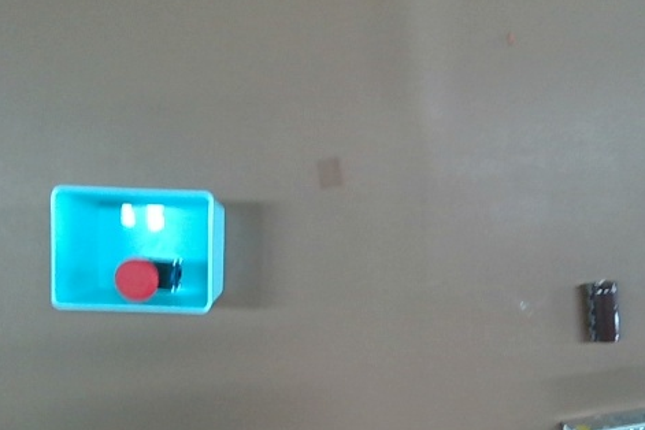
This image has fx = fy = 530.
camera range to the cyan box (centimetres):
53.4
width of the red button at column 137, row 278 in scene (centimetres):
3.7
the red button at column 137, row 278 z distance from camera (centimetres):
46.8
